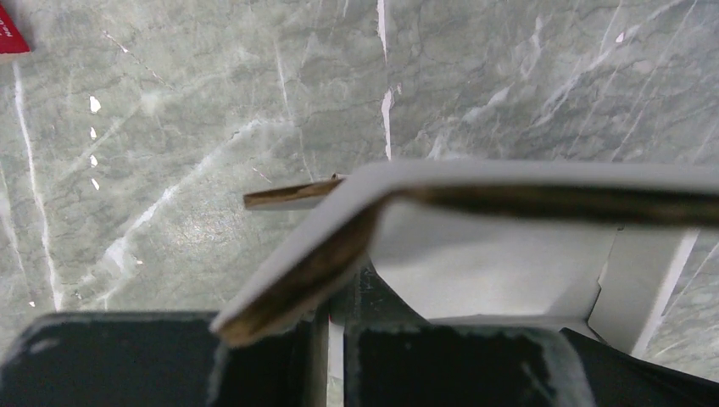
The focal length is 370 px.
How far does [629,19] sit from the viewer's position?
125 millimetres

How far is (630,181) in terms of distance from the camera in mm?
145

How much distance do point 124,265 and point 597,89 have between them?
0.652ft

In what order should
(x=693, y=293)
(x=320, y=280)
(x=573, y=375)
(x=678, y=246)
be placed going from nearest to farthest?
(x=573, y=375) → (x=320, y=280) → (x=678, y=246) → (x=693, y=293)

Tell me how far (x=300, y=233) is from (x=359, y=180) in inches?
1.28

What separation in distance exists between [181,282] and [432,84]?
13.0 cm

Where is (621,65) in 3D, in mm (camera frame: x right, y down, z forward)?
(96, -51, 132)

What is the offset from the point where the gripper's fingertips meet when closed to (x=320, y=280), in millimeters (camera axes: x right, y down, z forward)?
(-5, 5, -40)

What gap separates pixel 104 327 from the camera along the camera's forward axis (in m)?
0.034

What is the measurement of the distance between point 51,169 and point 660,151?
9.27 inches

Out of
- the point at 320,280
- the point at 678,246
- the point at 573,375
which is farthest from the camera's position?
the point at 678,246

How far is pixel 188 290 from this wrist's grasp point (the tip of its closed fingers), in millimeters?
71

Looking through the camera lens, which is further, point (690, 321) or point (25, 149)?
point (690, 321)

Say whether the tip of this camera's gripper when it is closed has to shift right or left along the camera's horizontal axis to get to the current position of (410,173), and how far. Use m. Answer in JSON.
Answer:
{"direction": "right", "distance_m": 0.026}

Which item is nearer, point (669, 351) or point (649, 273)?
point (649, 273)

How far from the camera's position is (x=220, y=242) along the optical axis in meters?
0.149

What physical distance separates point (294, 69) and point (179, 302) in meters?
0.111

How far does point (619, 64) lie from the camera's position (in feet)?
0.431

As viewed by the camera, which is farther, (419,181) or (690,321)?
(690,321)

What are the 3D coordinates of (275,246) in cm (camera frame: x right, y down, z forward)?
(-3.5, 1.7, 15.2)

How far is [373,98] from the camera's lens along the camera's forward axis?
0.131 metres

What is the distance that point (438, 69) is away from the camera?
0.128m

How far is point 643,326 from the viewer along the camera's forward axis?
0.468 ft

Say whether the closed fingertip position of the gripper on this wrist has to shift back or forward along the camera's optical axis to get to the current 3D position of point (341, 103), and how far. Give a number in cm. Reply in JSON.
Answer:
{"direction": "back", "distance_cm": 1.9}

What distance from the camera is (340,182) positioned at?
0.463 feet

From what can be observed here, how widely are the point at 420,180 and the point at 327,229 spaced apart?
4.1cm

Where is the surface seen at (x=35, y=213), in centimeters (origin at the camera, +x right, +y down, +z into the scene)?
(-12.4, 0.3, 13.9)
